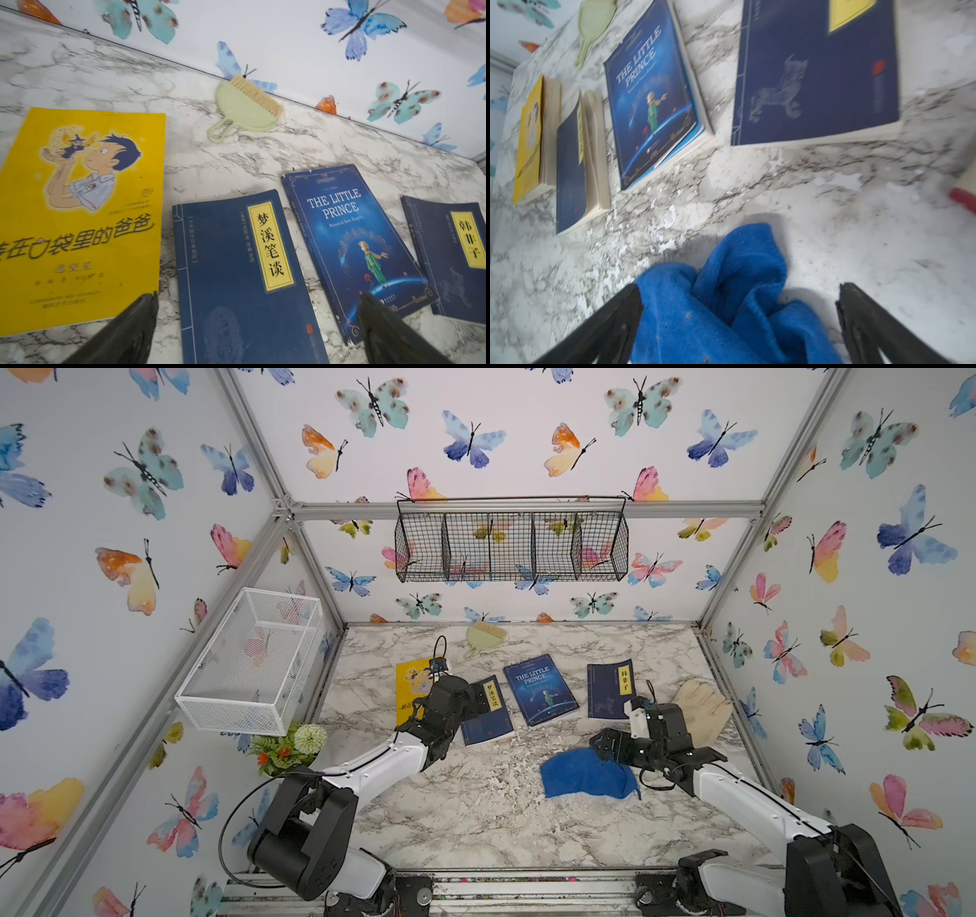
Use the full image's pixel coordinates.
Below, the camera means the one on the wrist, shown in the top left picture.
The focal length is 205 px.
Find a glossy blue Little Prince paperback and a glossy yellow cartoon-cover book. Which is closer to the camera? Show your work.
Glossy blue Little Prince paperback: pixel (355, 239), depth: about 28.4 cm
Glossy yellow cartoon-cover book: pixel (62, 220), depth: about 18.1 cm
Comparison: 18.1 < 28.4
Closer: glossy yellow cartoon-cover book
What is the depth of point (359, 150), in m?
0.424
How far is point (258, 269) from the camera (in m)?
0.219
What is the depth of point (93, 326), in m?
0.171
